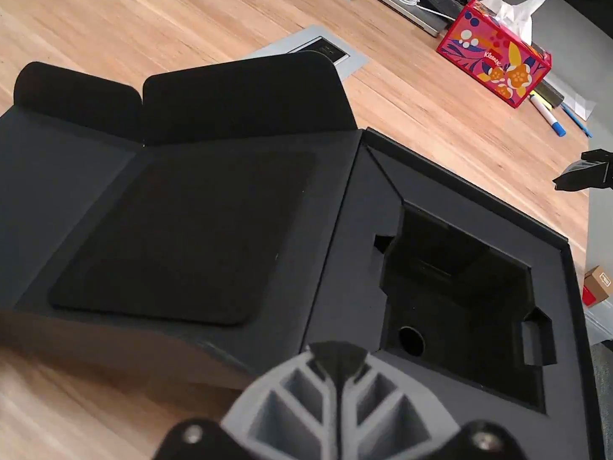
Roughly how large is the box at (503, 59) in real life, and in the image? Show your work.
Physical span ≈ 22.2 cm
Edge pixels: (453, 23), (536, 84)
Apparent span = sqrt((536 - 453)^2 + (84 - 23)^2) = 103 px
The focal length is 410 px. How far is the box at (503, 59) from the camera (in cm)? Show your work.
Depth = focal length * physical span / apparent span = 410 * 22.2 / 103 = 88.4 cm
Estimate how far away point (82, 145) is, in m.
0.356
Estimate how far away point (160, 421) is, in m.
0.281
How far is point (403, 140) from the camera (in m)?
0.621
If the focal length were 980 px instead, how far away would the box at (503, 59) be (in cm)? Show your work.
Depth = focal length * physical span / apparent span = 980 * 22.2 / 103 = 211.2 cm
